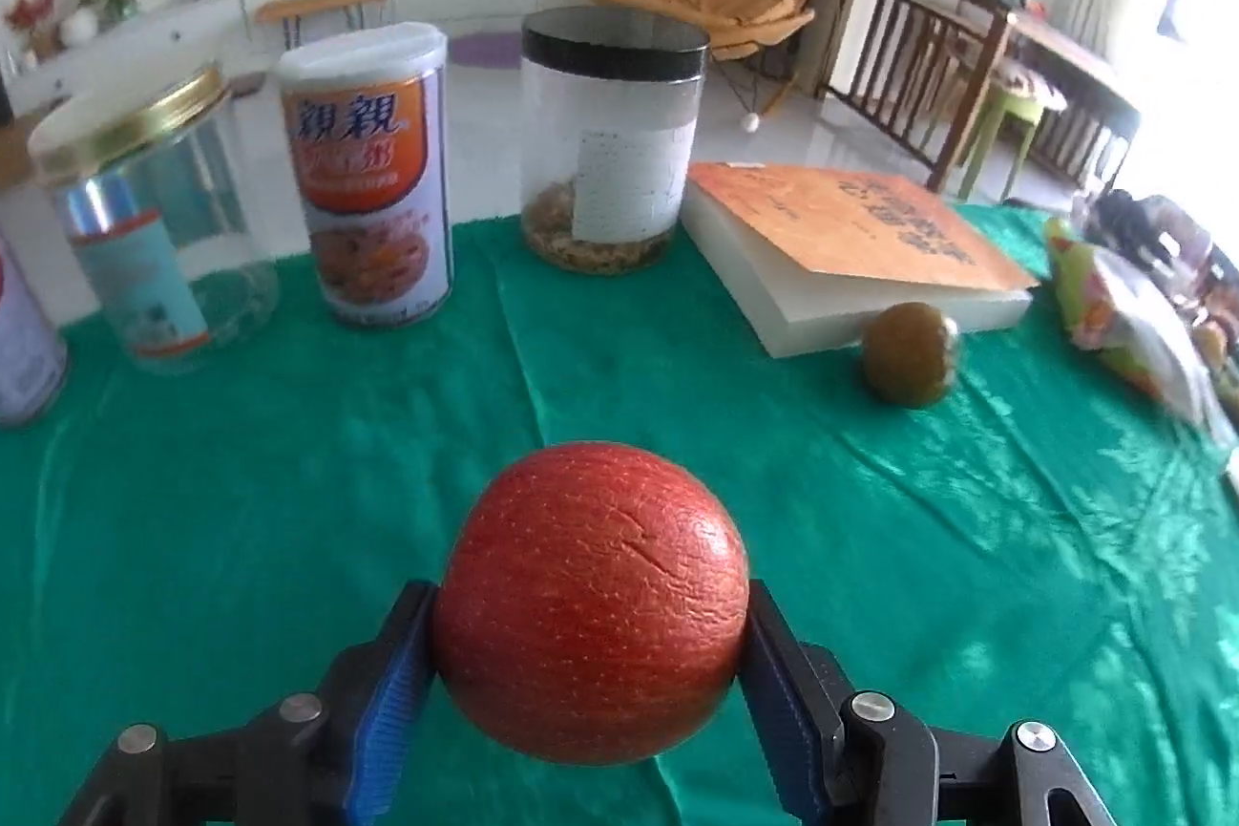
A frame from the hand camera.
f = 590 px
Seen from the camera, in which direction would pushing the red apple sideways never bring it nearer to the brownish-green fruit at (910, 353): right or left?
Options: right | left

left

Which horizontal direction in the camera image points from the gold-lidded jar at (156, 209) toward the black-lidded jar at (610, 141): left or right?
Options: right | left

right

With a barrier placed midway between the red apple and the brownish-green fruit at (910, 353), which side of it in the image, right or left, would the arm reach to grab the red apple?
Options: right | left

left

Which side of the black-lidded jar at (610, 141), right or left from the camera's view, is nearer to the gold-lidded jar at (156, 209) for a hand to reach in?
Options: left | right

left

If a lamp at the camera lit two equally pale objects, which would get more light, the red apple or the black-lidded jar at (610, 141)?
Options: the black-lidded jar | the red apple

the red apple

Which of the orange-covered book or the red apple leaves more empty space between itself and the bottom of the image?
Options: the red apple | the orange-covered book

the orange-covered book

